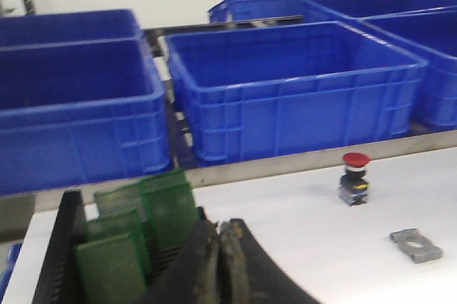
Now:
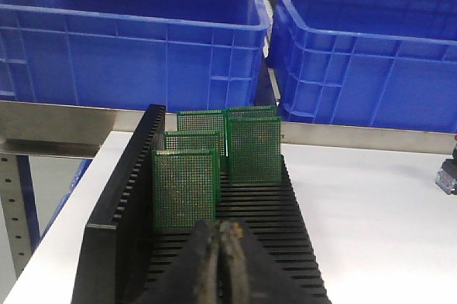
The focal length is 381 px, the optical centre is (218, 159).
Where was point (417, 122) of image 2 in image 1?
[313, 143]
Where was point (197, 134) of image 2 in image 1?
[116, 216]
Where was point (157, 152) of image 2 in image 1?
[79, 247]
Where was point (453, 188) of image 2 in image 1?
[353, 200]
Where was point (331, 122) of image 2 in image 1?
[241, 159]
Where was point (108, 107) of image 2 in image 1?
[24, 192]
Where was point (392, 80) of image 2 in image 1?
[283, 114]
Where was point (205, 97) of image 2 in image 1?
[120, 163]
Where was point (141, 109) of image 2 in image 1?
[59, 187]
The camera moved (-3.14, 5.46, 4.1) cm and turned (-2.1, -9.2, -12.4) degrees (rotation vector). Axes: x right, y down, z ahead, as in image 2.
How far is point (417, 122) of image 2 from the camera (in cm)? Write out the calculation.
Match in image 1: (313, 143)
Lens distortion: small
Without the rotation = (313, 143) rotated by (2.1, 9.2, 12.4) degrees = (384, 157)
Parallax in y = 157 - 122 = 35 px
Pixels from centre = 157 - 159 = -2 px
Depth = (focal length * move down - pixels from centre * move ahead) / parallax = (381 * 5.46 - (-2) * 4.1) / 35 = (2080.26 - (-8.2)) / 35 = 2088.46 / 35 = 59.7 cm
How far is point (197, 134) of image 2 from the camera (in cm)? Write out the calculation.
Match in image 1: (116, 216)
Lens distortion: small
Without the rotation = (116, 216) rotated by (2.1, 9.2, 12.4) degrees = (171, 184)
Parallax in y = 184 - 134 = 50 px
Pixels from centre = 184 - 159 = 25 px
Depth = (focal length * move down - pixels from centre * move ahead) / parallax = (381 * 5.46 - 25 * 4.1) / 50 = (2080.26 - 102.5) / 50 = 1977.76 / 50 = 39.6 cm
